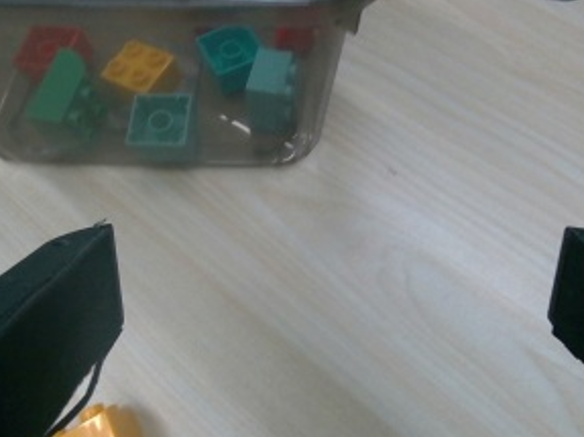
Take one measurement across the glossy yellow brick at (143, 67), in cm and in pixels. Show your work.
Actual size ≈ 2.7 cm
Endpoints: (106, 67), (178, 67)
Size in pixels = 178 − 106 = 72 px
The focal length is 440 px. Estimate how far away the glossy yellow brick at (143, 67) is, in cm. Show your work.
Depth = focal length × actual size / size in pixels = 440 × 2.7 / 72 = 16.5 cm
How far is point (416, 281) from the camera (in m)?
0.227
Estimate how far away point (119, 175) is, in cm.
25.4
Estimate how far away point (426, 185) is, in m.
0.250
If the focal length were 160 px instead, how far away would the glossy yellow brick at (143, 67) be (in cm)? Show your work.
Depth = focal length × actual size / size in pixels = 160 × 2.7 / 72 = 6.0 cm
